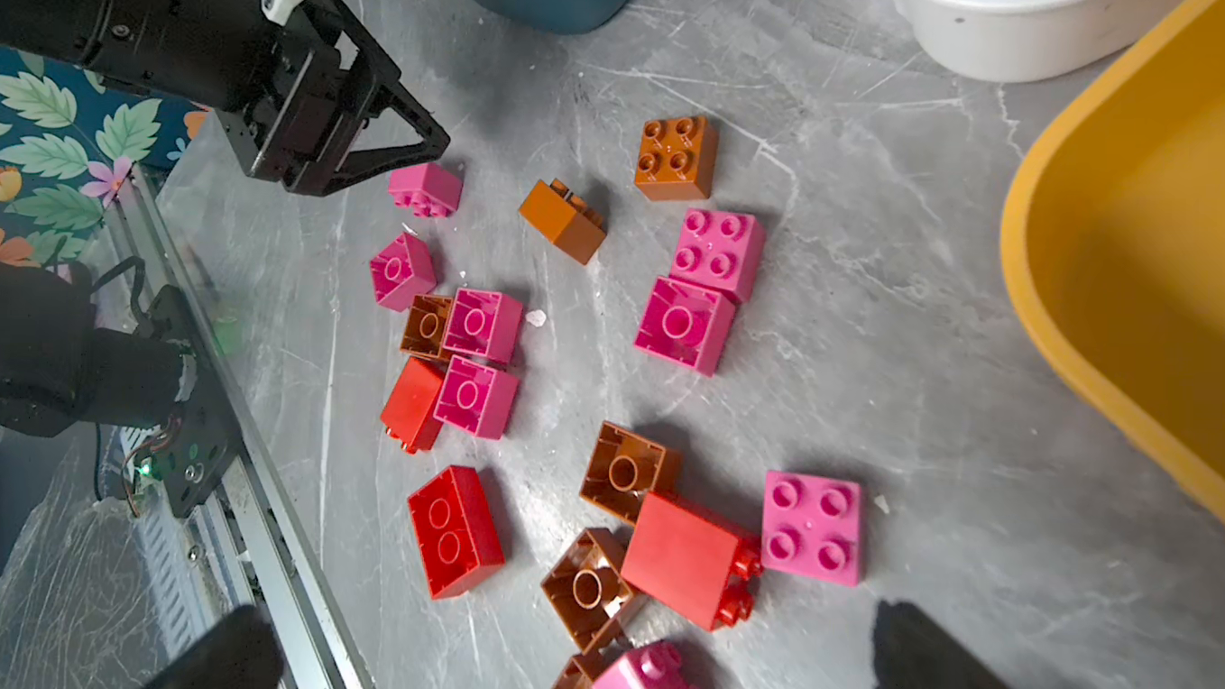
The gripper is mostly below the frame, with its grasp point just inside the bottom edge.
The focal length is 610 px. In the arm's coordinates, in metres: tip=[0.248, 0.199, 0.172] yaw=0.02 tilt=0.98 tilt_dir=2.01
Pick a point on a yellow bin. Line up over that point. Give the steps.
Yellow bin: pixel (1200, 210)
Where the gripper would land: (794, 603)
Error right in the image ≈ 0.139 m
Error up in the image ≈ 0.108 m
Image right, in the arm's axes = (cos(yaw), sin(yaw)) = (cos(0.02), sin(0.02)) = (1.000, 0.020)
Image up, in the arm's axes = (-sin(yaw), cos(yaw)) = (-0.020, 1.000)
Move = error right × image right + error up × image up = 0.139 × (1.000, 0.020) + 0.108 × (-0.020, 1.000) = (0.137, 0.111) m
Goal = tip + move = (0.248, 0.199) + (0.137, 0.111) = (0.385, 0.310) m
Distance to move = √(0.137² + 0.111²) = 0.176 m
Lined up to begin with (within 0.02 m)? 0.176 ≥ 0.02, so no
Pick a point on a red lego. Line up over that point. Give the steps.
Red lego: pixel (448, 507)
Where the gripper would land: (794, 603)
Error right in the image ≈ -0.150 m
Error up in the image ≈ 0.035 m
Image right, in the arm's axes = (cos(yaw), sin(yaw)) = (cos(0.02), sin(0.02)) = (1.000, 0.020)
Image up, in the arm's axes = (-sin(yaw), cos(yaw)) = (-0.020, 1.000)
Move = error right × image right + error up × image up = -0.150 × (1.000, 0.020) + 0.035 × (-0.020, 1.000) = (-0.151, 0.032) m
Goal = tip + move = (0.248, 0.199) + (-0.151, 0.032) = (0.097, 0.231) m
Distance to move = √((-0.151)² + 0.032²) = 0.154 m
Lined up to begin with (within 0.02 m)? 0.154 ≥ 0.02, so no
